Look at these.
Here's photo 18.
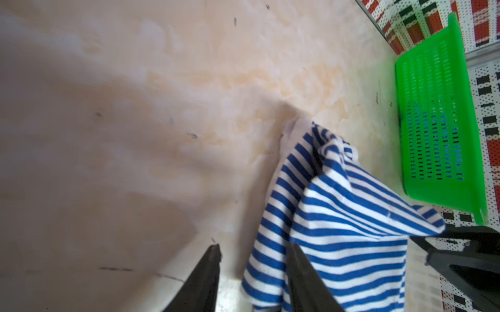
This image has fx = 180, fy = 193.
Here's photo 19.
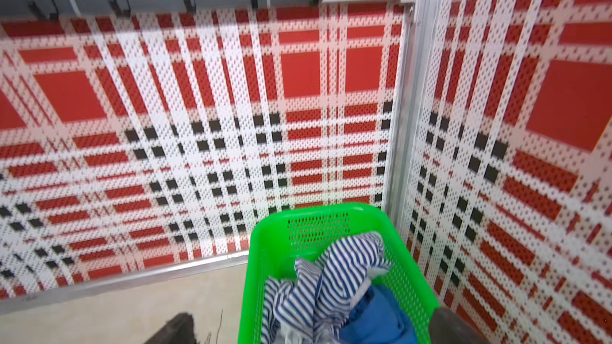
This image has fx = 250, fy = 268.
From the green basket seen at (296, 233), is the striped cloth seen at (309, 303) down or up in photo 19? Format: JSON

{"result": "down"}

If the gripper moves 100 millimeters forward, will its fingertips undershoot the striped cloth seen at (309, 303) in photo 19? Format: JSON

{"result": true}

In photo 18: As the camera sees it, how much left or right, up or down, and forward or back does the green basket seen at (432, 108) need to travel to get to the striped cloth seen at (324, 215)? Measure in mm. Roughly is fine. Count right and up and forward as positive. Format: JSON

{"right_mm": -289, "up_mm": -123, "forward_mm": -205}

